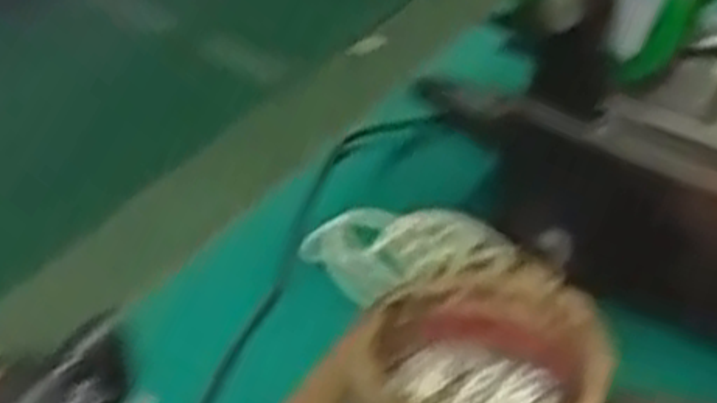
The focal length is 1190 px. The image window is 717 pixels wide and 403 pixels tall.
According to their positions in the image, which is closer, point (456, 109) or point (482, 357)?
point (482, 357)

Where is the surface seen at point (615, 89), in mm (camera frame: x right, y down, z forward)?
(95, -42, 438)

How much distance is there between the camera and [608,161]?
16.66 inches

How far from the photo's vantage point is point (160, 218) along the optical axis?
1.950 ft

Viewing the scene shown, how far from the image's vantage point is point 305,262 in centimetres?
47.0

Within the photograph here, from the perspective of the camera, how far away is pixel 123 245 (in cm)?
60.2

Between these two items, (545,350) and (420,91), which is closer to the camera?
(545,350)

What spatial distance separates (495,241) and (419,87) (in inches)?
3.08

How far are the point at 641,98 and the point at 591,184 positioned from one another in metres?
0.04

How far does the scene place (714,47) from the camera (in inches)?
18.85

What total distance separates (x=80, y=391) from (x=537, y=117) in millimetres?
242

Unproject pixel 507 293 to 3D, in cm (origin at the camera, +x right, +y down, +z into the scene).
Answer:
(5.1, 3.1, 40.5)

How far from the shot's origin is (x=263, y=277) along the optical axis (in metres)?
0.48

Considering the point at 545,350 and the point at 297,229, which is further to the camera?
the point at 297,229

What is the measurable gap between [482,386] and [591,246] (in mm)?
78

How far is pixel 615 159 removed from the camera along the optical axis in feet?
1.38

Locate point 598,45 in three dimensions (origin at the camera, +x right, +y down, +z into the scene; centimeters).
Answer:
(8.8, -5.7, 43.5)

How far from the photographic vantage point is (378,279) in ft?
1.52

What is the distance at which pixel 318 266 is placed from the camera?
0.47 metres

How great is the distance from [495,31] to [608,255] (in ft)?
0.46

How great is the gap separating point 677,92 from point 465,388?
0.439 ft
